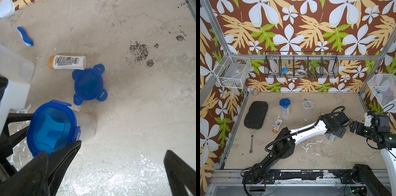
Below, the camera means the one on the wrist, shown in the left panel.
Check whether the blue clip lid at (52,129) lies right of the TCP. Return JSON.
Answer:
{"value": false}
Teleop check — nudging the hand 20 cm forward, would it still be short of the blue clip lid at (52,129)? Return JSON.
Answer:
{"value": false}
